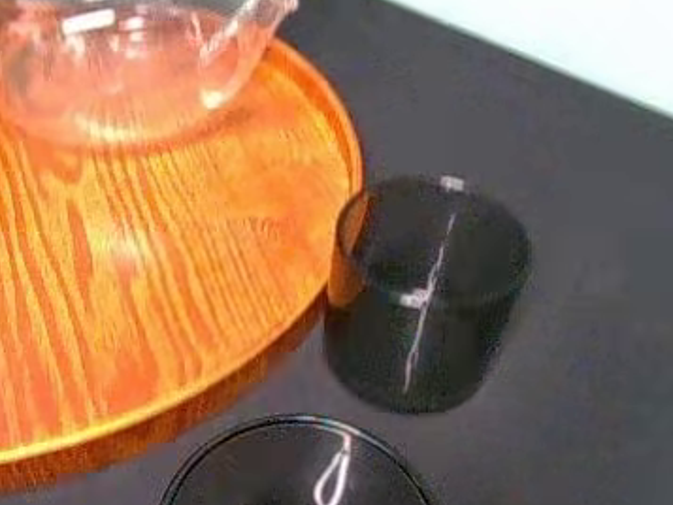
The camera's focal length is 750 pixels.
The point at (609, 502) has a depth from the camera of 25 cm.
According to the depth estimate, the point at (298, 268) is 31 cm from the camera.
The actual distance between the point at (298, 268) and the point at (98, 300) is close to 8 cm.
